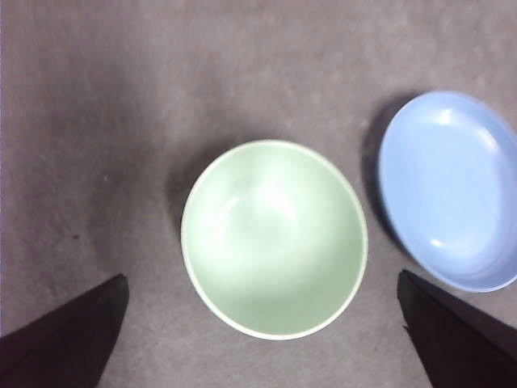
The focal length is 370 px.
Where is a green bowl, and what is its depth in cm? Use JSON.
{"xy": [275, 240], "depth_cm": 30.3}
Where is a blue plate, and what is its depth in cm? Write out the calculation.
Location: (447, 158)
Opposite edges: (447, 91), (447, 283)
Size in the image = 283 - 91 = 192 px
Physical size ≈ 19.4 cm
Distance = focal length × physical size / size in the image = 370 × 19.4 / 192 = 37.4 cm
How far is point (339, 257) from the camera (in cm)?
28.8
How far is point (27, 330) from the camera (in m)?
0.086
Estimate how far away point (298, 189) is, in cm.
30.2
